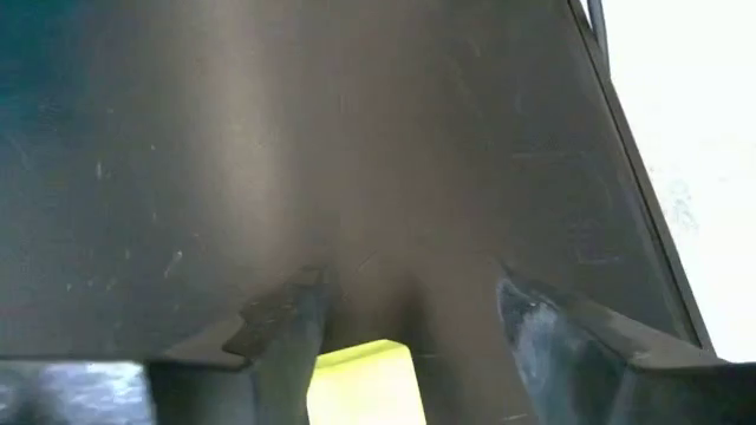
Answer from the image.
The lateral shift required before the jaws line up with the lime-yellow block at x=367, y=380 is 1.4 centimetres left.
